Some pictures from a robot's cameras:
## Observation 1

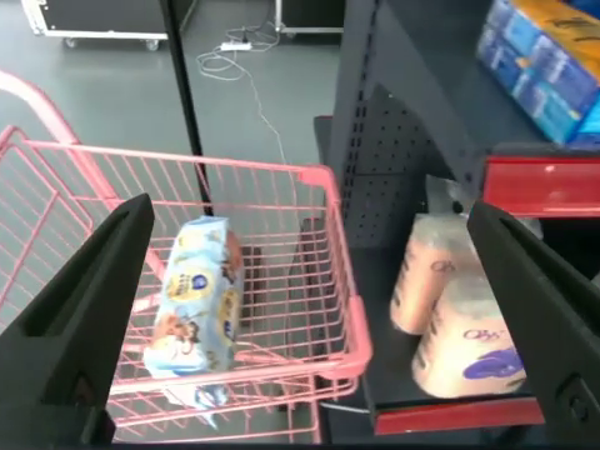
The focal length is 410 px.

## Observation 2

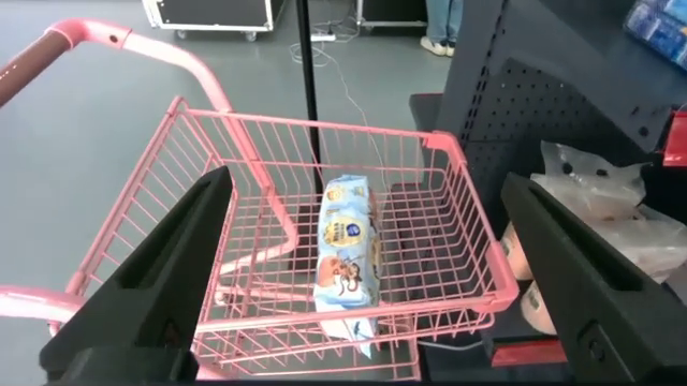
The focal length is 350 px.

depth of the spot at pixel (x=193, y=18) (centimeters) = 217.7
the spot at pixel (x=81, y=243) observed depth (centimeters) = 135.6
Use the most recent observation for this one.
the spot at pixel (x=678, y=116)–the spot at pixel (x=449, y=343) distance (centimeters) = 77.7
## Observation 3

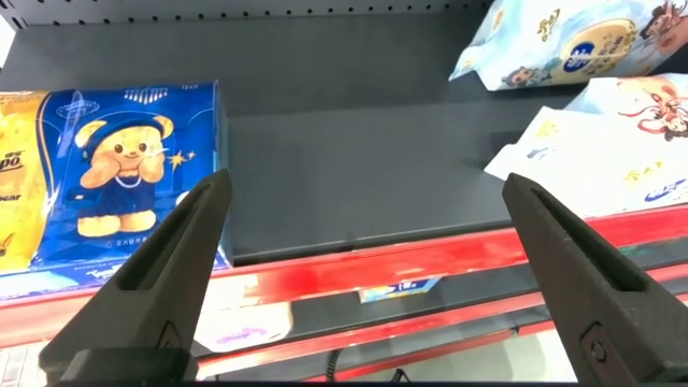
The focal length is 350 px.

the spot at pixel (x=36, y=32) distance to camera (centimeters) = 38.2
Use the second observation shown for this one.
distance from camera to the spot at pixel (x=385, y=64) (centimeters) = 216.1
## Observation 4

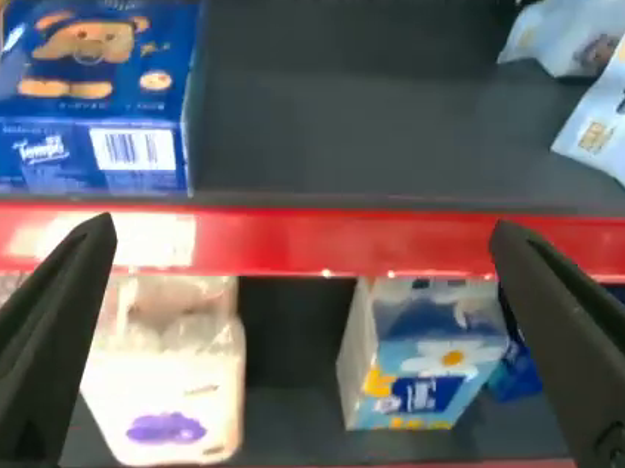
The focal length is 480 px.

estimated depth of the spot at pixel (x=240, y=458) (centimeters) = 56.1
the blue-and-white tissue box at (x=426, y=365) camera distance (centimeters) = 49.8
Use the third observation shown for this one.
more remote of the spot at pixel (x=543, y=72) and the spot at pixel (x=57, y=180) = spot at pixel (x=543, y=72)
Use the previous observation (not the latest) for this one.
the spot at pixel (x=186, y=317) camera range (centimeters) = 8.9
